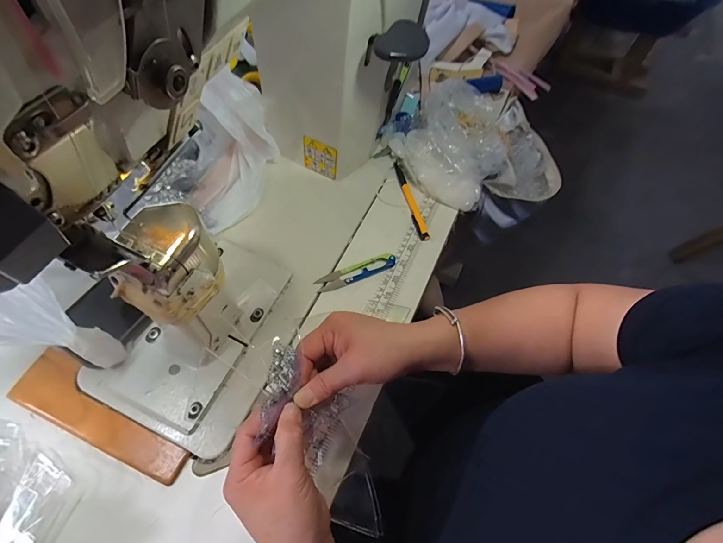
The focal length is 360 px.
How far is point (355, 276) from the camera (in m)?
0.446
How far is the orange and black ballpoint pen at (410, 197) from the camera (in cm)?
50.7
